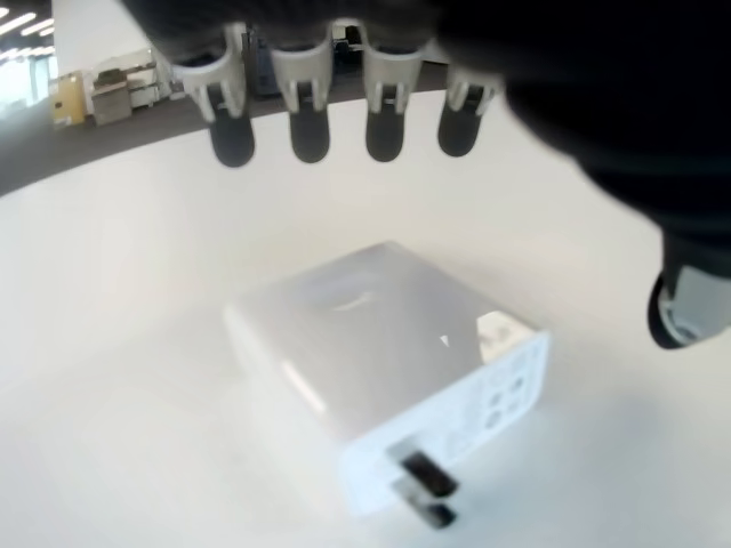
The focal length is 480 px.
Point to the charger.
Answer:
(390, 365)

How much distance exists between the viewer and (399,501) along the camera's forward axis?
0.10 metres

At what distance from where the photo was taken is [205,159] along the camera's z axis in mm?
359

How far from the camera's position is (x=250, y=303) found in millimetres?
122
